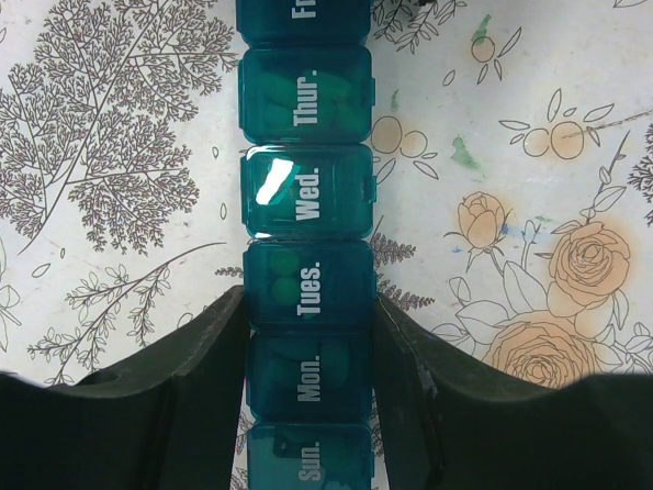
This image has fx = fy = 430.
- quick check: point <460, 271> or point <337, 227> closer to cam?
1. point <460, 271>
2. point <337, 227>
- 2
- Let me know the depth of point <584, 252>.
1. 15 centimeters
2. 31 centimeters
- 1
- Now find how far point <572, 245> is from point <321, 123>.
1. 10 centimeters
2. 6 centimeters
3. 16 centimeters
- 1
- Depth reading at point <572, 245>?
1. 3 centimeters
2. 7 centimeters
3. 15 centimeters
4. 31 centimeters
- 3
